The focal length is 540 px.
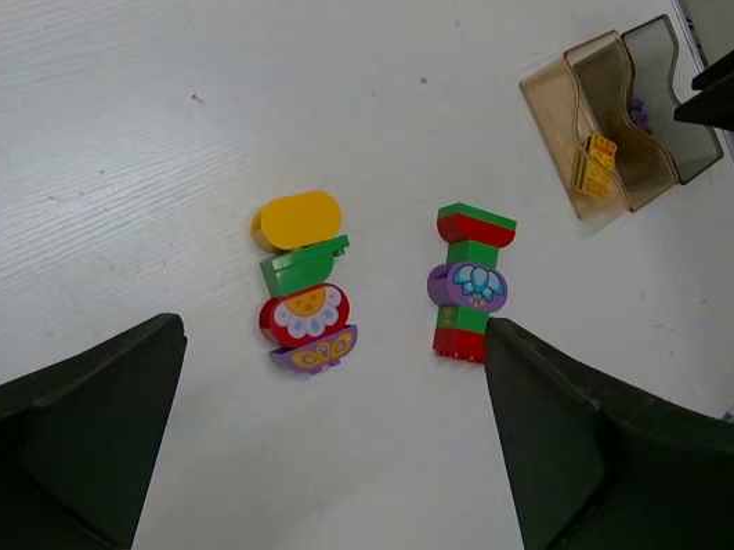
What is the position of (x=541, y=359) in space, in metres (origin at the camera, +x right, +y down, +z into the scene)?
(0.035, 0.017, 0.110)

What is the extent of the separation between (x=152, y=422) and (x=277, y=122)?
1.123 feet

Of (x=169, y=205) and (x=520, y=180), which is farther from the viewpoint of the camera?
(x=520, y=180)

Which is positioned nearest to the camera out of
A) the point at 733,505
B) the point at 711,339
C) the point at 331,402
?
the point at 733,505

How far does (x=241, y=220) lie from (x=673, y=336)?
497 millimetres

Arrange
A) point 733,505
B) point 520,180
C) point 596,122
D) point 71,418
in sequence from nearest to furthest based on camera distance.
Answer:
point 733,505
point 71,418
point 520,180
point 596,122

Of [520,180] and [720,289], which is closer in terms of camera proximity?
[520,180]

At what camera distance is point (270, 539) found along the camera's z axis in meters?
0.407

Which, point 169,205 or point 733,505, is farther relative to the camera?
point 169,205

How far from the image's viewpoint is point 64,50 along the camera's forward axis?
367 mm

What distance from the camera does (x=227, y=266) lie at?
0.407m

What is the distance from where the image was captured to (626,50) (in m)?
0.520

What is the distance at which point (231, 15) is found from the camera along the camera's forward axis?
421mm

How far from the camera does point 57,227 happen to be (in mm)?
359

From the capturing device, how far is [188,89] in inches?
15.85

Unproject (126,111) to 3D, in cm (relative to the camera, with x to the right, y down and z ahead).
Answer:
(-17.4, -11.8, 38.3)

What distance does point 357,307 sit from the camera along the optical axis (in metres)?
0.451

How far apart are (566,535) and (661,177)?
0.537 m

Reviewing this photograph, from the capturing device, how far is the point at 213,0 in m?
0.415

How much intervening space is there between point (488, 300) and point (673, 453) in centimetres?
41.2

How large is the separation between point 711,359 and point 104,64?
69.3cm

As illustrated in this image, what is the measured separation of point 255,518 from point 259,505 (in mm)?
10

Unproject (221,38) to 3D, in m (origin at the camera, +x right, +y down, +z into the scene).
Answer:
(-0.113, -0.185, 0.416)
